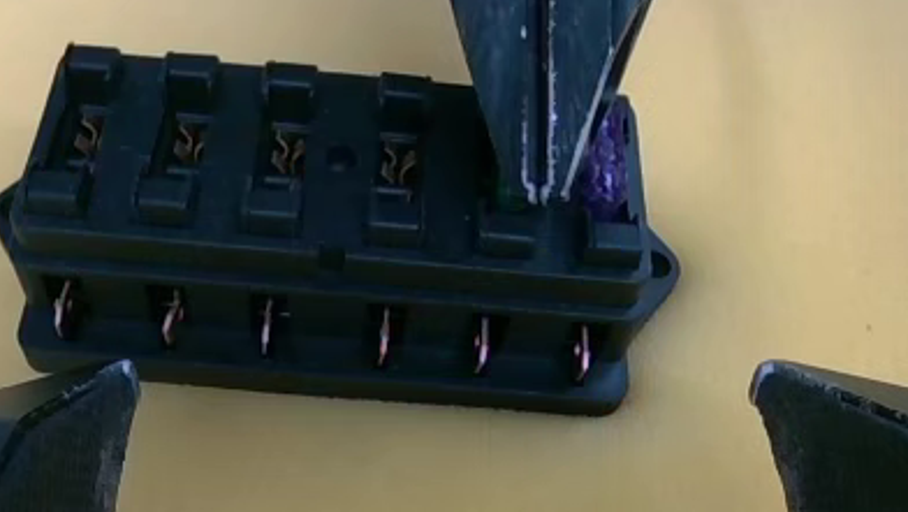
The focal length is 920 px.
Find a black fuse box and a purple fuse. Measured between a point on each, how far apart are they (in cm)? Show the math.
Black fuse box: at (276, 228), depth ≈ 12.0 cm
Purple fuse: at (605, 172), depth ≈ 12.1 cm
Gap across the image ≈ 4.4 cm
Depth gap = 12.1 - 12.0 = 0.1 cm
Total distance = √(gap across the image² + depth gap²) = √(4.4² + 0.1²) = 4.4 cm
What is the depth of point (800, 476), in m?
0.093
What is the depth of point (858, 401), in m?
0.082
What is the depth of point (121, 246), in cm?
12.3
